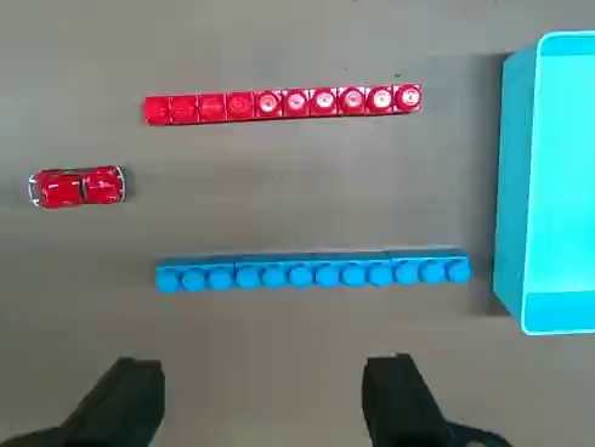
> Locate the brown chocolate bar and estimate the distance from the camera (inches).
no brown chocolate bar visible
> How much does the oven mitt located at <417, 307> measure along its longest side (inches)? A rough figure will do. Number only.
no oven mitt in view
